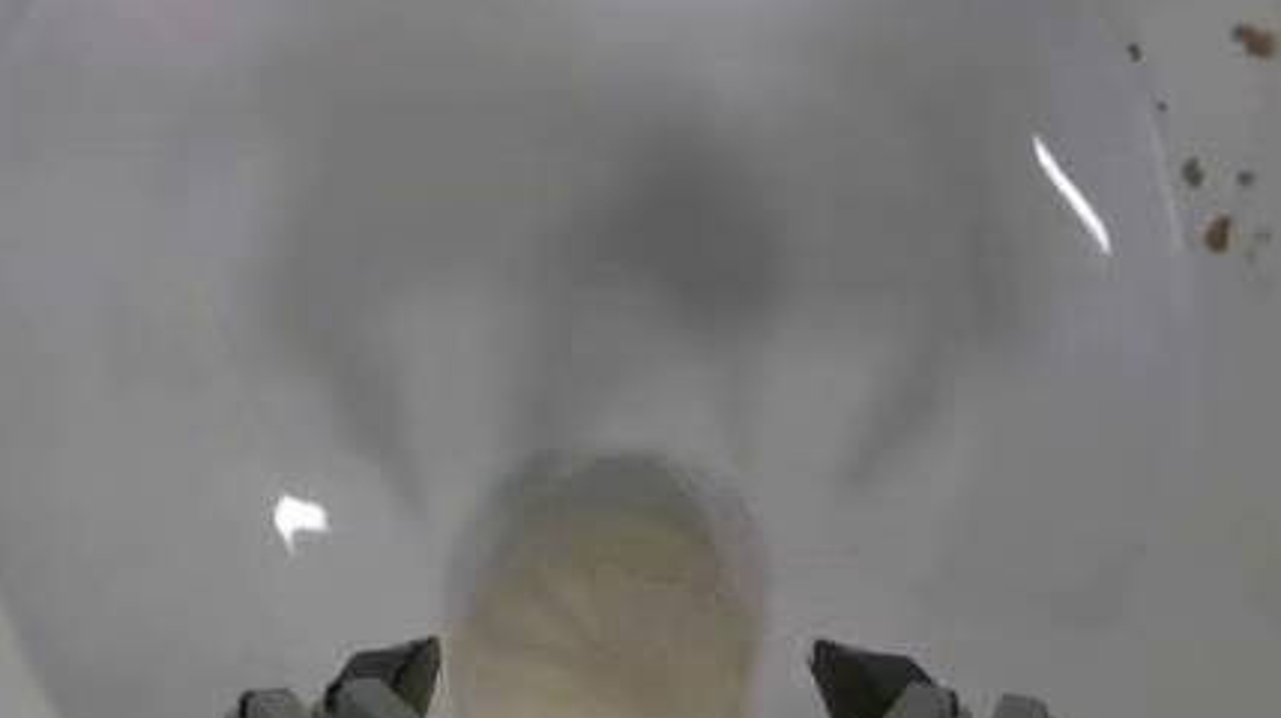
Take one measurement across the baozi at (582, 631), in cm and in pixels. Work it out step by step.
Real span ≈ 8.2 cm
Endpoints: (456, 631), (755, 631)
Span in pixels = 755 - 456 = 299 px
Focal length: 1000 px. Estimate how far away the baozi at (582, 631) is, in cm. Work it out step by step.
Distance = focal length * real span / span in pixels = 1000 * 8.2 / 299 = 27.4 cm
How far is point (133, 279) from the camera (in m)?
0.243
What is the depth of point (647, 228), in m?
0.265
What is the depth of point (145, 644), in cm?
24.9
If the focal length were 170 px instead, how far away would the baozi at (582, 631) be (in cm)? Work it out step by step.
Distance = focal length * real span / span in pixels = 170 * 8.2 / 299 = 4.7 cm
